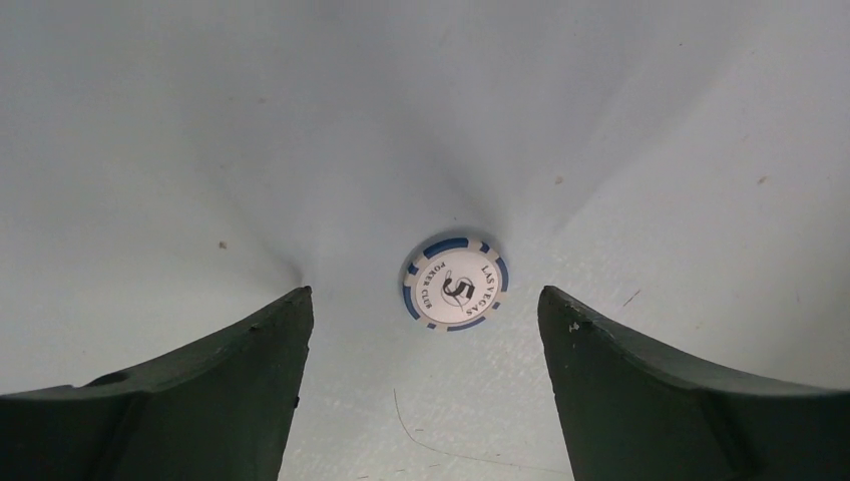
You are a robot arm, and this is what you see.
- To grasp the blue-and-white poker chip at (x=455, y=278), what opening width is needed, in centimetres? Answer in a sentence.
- A gripper closing on the blue-and-white poker chip at (x=455, y=278) needs an opening of about 4.0 centimetres.
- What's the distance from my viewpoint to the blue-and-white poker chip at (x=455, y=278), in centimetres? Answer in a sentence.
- The camera is separated from the blue-and-white poker chip at (x=455, y=278) by 15.9 centimetres.
